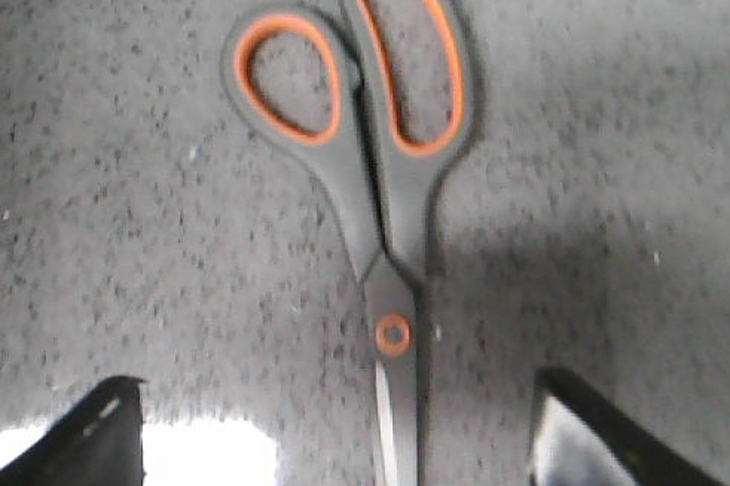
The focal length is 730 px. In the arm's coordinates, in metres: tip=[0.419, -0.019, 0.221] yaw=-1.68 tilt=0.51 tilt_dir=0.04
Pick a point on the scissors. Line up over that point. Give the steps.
Scissors: pixel (378, 174)
Where the gripper would land: (369, 378)
Error right in the image ≈ 0.005 m
Error up in the image ≈ 0.063 m
Image right, in the arm's axes = (cos(yaw), sin(yaw)) = (cos(-1.68), sin(-1.68)) = (-0.109, -0.994)
Image up, in the arm's axes = (-sin(yaw), cos(yaw)) = (0.994, -0.109)
Move = error right · image right + error up · image up = 0.005 · (-0.109, -0.994) + 0.063 · (0.994, -0.109) = (0.062, -0.012) m
New position = tip + move = (0.419, -0.019) + (0.062, -0.012) = (0.481, -0.031) m
Distance to move = √(0.062² + (-0.012)²) = 0.063 m
Lined up before the move (within 0.02 m)? 0.063 ≥ 0.02, so no
